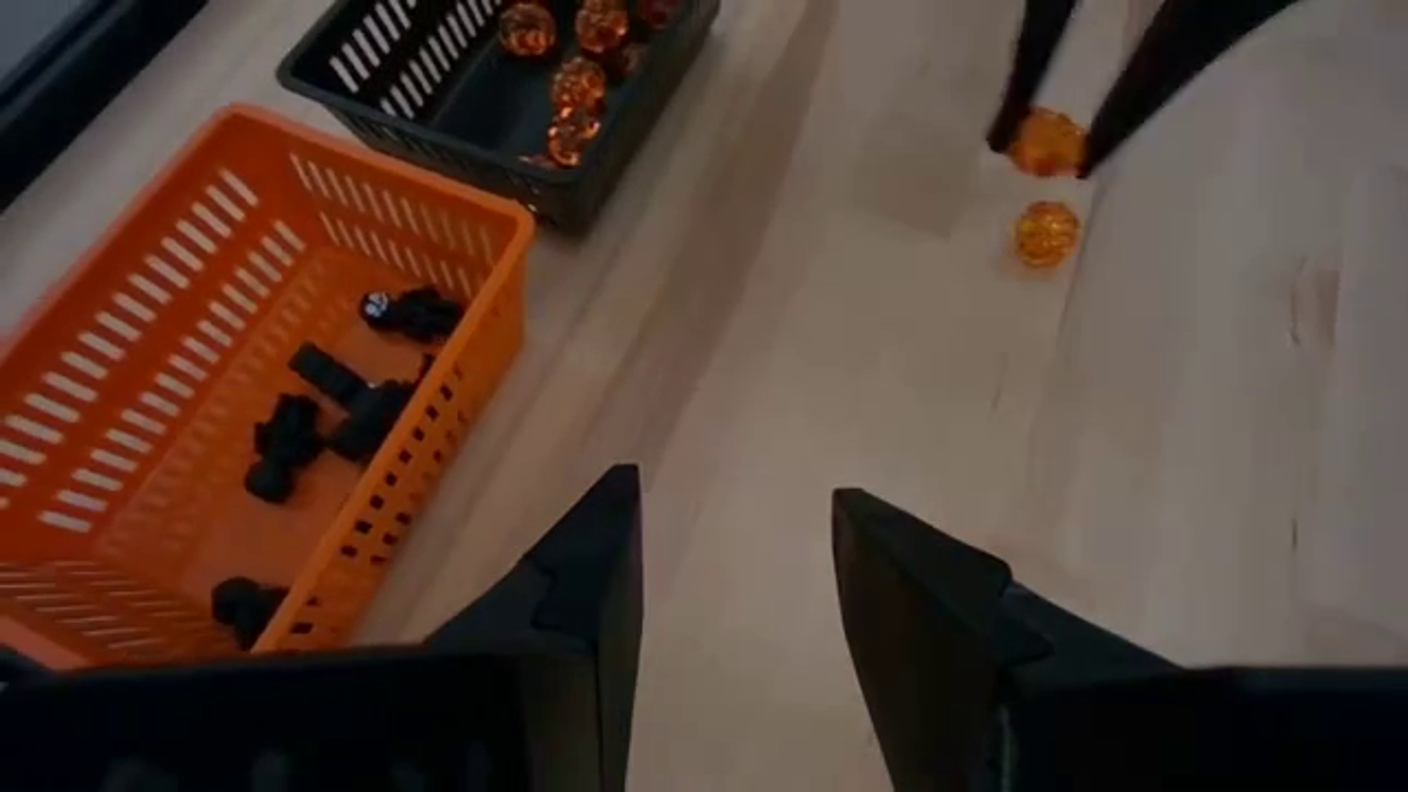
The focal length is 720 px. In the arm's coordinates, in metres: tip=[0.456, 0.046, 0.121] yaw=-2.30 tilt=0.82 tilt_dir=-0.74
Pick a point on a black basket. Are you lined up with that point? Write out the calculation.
Black basket: at (441, 100)
Where the gripper would land if lowered straight down: (740, 641)
Offset right in the image ~ -0.121 m
Offset up in the image ~ 0.211 m
Image right, in the arm's axes = (cos(yaw), sin(yaw)) = (cos(-2.30), sin(-2.30)) = (-0.666, -0.746)
Image up, in the arm's axes = (-sin(yaw), cos(yaw)) = (0.746, -0.666)
Move = offset right * image right + offset up * image up = -0.121 * (-0.666, -0.746) + 0.211 * (0.746, -0.666) = (0.238, -0.050) m
New position = tip + move = (0.456, 0.046) + (0.238, -0.050) = (0.694, -0.004) m
Length of the move = sqrt(0.238**2 + (-0.050)**2) = 0.243 m
Lined up (within 0.02 m)? 0.243 >= 0.02, so no
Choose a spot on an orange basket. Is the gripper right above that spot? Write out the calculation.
Orange basket: at (133, 419)
Where the gripper would land if lowered straight down: (740, 641)
Offset right in the image ~ -0.190 m
Offset up in the image ~ 0.062 m
Image right, in the arm's axes = (cos(yaw), sin(yaw)) = (cos(-2.30), sin(-2.30)) = (-0.666, -0.746)
Image up, in the arm's axes = (-sin(yaw), cos(yaw)) = (0.746, -0.666)
Move = offset right * image right + offset up * image up = -0.190 * (-0.666, -0.746) + 0.062 * (0.746, -0.666) = (0.173, 0.100) m
New position = tip + move = (0.456, 0.046) + (0.173, 0.100) = (0.629, 0.146) m
Length of the move = sqrt(0.173**2 + 0.100**2) = 0.200 m
Lined up (within 0.02 m)? 0.200 >= 0.02, so no
